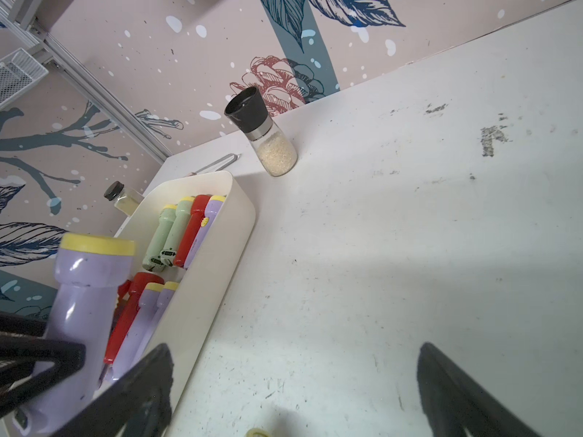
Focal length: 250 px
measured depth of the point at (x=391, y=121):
37 cm
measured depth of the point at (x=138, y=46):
59 cm
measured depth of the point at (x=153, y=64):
61 cm
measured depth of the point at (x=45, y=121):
62 cm
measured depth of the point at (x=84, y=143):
68 cm
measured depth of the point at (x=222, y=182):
40 cm
